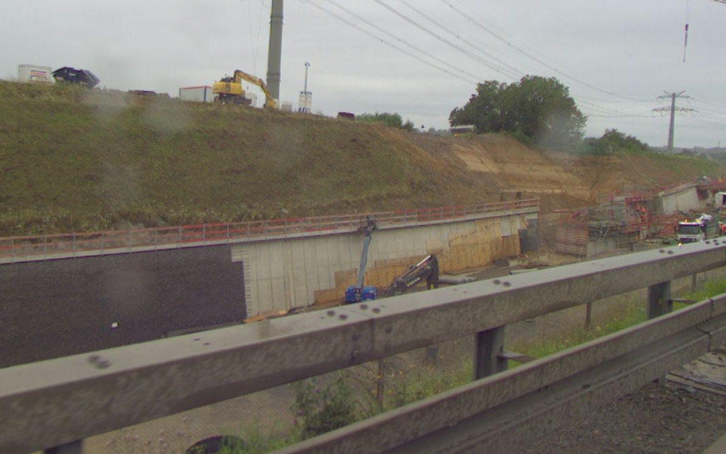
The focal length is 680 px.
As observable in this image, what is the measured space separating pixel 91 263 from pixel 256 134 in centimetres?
2757

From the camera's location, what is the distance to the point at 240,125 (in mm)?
63891

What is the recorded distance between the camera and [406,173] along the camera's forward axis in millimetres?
72935

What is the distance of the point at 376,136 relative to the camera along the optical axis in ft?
258

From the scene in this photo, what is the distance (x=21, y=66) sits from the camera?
228 ft

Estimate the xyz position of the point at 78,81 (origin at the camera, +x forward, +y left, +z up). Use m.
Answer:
(58.80, 26.03, 12.70)

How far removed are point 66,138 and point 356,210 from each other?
2570 centimetres

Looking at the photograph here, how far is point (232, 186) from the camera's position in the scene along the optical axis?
180 feet

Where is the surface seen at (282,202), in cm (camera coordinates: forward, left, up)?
(5666, 678, 191)

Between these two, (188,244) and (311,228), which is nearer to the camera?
(188,244)

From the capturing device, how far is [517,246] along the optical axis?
76957 mm

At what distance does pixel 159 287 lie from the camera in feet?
140

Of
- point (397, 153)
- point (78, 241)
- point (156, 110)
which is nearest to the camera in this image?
point (78, 241)

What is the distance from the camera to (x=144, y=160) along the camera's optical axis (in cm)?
5131

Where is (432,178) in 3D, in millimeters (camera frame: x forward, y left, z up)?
(75732, -7350, 5134)

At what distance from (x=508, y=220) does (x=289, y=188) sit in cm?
2744

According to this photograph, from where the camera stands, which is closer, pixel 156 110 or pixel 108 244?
pixel 108 244

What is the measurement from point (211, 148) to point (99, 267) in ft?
66.1

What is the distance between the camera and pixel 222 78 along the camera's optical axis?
238 ft

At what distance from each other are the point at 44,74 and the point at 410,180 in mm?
41587

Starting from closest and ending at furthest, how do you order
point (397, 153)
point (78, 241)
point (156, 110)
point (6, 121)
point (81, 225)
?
point (78, 241) < point (81, 225) < point (6, 121) < point (156, 110) < point (397, 153)

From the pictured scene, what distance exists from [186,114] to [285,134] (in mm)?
10781

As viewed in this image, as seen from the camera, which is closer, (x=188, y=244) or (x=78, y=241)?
(x=78, y=241)
